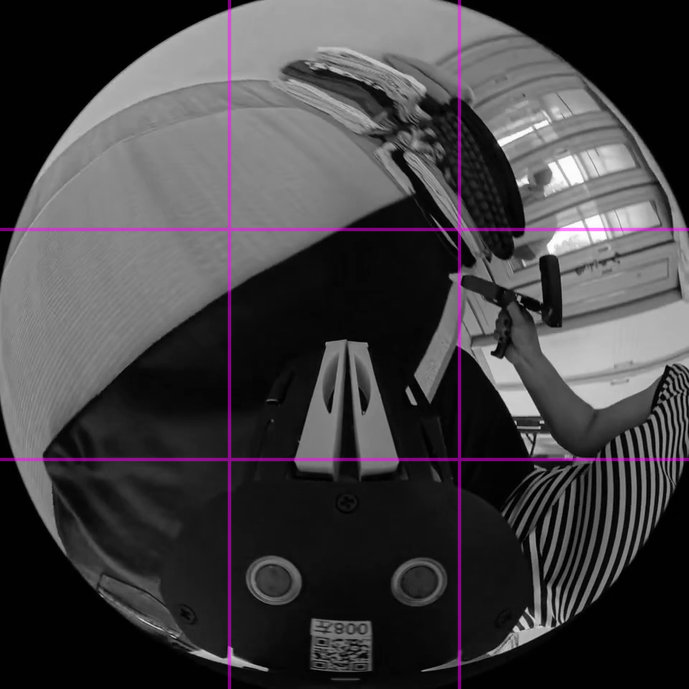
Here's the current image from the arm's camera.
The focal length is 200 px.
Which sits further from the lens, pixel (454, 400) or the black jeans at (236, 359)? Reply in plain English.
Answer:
pixel (454, 400)
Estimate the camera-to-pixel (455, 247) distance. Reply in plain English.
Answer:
The camera is 0.485 meters from pixel (455, 247).
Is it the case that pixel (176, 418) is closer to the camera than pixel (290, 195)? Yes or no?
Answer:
Yes.
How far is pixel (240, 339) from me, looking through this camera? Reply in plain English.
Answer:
Around 0.187 meters.
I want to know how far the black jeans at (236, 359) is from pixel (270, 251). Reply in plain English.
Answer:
Roughly 0.145 meters.
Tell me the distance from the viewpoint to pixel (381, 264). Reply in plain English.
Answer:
Depth: 0.305 meters.
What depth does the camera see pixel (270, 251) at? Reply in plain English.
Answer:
Somewhere near 0.229 meters.
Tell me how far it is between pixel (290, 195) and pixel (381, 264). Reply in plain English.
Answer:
It comes to 0.186 meters.
